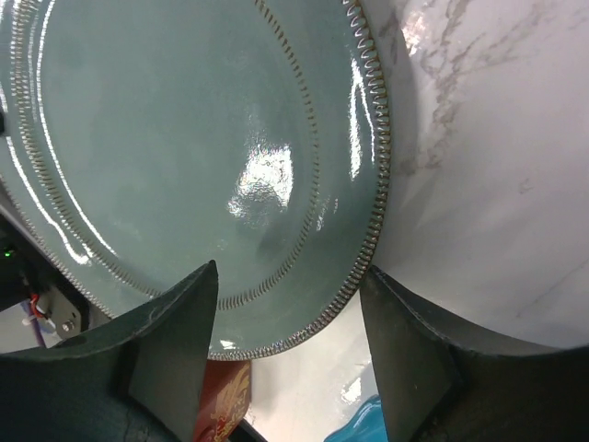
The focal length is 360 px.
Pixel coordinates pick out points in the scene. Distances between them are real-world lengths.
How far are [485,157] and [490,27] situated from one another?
0.121 feet

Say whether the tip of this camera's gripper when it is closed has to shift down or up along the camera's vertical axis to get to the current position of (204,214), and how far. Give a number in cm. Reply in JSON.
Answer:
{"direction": "up", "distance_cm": 2.5}

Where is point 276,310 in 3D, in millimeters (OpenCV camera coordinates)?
(-8, 44, 177)

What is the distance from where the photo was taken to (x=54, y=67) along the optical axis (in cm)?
18.6

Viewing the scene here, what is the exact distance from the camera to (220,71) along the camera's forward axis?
148mm

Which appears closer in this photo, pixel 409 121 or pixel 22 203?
pixel 409 121

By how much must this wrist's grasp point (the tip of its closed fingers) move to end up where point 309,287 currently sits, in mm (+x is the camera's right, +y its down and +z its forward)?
(10, 9, 13)

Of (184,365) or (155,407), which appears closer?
(155,407)

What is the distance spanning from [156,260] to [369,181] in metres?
0.135

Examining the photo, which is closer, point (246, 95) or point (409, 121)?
point (409, 121)

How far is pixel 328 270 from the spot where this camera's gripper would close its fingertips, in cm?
1.8

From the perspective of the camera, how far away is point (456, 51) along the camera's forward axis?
10.6cm

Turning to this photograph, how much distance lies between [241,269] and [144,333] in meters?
0.104

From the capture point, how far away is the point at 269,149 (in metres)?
0.152

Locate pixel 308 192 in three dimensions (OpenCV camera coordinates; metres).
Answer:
(0.007, -0.012, 0.150)

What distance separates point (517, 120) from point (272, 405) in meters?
0.209

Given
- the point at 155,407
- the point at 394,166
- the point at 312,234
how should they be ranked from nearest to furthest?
the point at 155,407, the point at 394,166, the point at 312,234

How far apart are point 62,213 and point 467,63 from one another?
9.02 inches

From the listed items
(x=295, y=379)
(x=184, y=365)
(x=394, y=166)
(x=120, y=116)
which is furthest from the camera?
(x=295, y=379)

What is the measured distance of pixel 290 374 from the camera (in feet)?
0.681

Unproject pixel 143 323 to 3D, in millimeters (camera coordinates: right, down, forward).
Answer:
(-36, 25, 87)

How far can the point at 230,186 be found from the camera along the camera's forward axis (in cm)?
16.7

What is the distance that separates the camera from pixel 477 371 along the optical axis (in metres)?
0.055

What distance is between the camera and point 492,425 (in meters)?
0.057

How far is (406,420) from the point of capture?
89 mm

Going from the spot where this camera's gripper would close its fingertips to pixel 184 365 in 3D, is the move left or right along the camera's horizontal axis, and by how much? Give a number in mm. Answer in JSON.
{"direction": "left", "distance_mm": 29}

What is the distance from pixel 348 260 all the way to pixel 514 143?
0.072m
